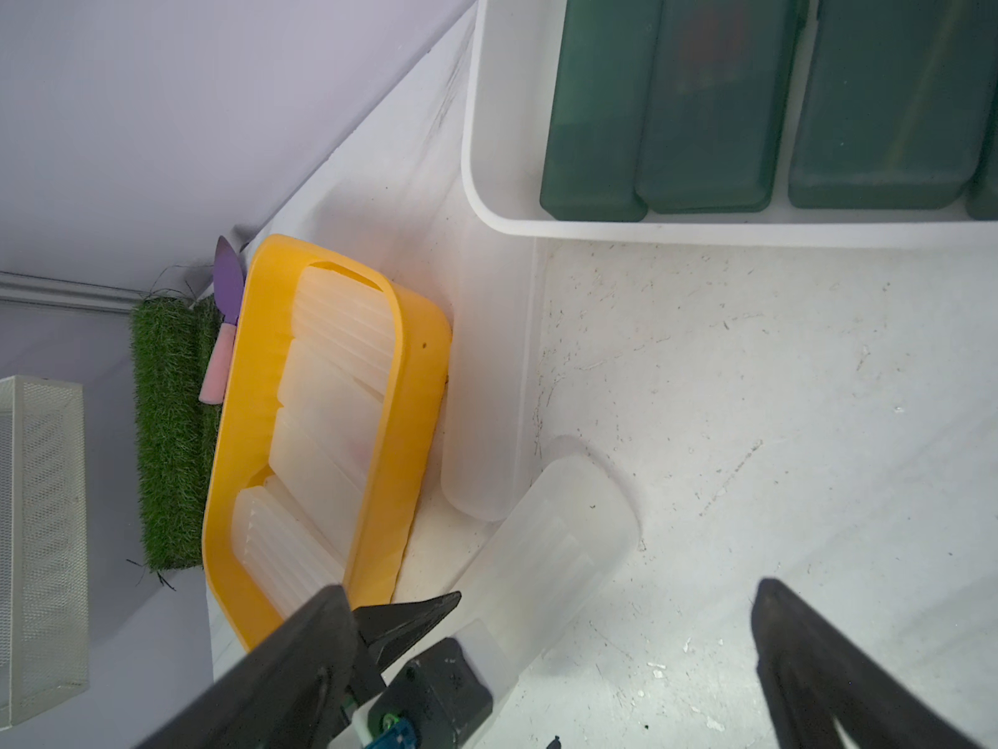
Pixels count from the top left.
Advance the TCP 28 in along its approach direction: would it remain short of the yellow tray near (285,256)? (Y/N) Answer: N
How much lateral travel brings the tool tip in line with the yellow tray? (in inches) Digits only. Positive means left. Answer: 10.3
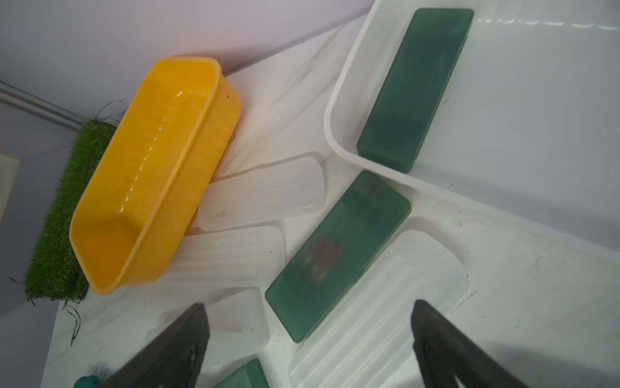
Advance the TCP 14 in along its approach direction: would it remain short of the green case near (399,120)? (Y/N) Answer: N
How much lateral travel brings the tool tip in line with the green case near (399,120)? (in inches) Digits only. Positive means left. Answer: -4.2
